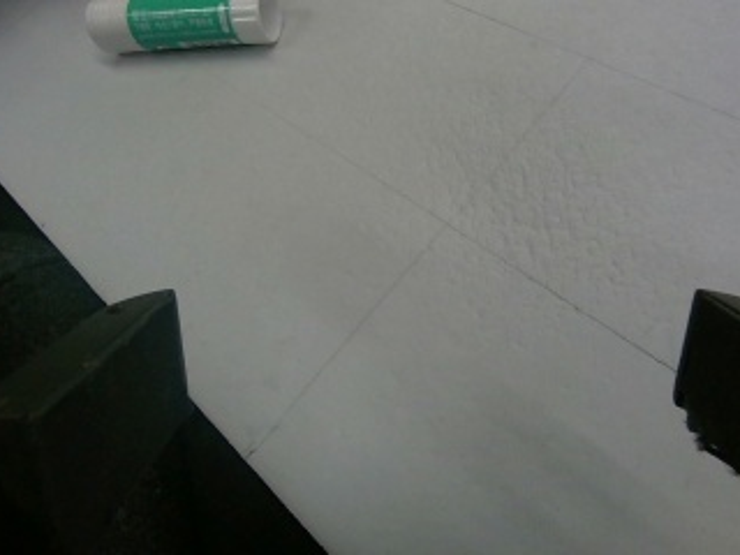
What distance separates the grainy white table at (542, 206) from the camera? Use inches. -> 7.1
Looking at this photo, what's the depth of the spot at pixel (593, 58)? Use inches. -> 7.9
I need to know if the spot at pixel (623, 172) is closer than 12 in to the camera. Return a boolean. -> true
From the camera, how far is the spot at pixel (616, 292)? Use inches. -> 6.4
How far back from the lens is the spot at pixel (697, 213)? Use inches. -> 6.5
